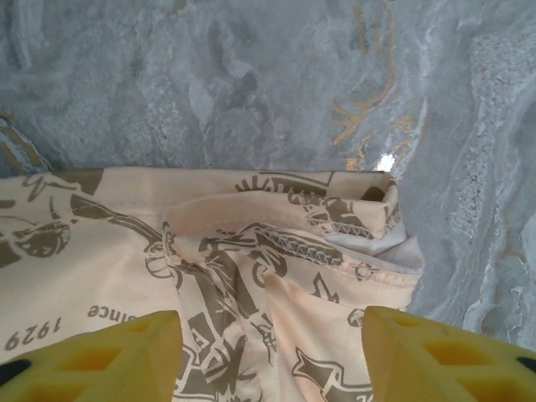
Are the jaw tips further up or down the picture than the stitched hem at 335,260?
Down.
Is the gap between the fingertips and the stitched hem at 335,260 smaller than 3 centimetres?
No.
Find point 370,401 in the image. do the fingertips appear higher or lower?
Higher.
